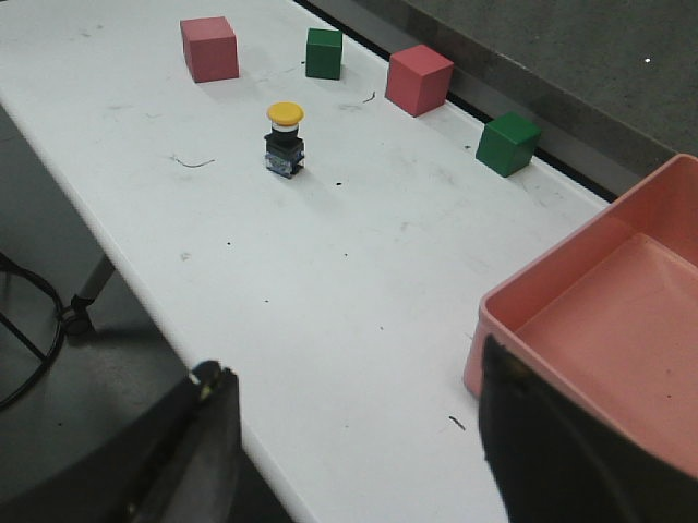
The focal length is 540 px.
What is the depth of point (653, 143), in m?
0.55
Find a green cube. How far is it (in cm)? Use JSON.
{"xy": [509, 136], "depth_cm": 61.1}
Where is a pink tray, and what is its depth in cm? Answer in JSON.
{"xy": [600, 315], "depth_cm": 50.3}
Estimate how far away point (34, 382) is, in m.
1.19
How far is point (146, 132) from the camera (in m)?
0.64
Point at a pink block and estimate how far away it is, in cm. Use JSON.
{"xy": [209, 40], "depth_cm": 68.5}
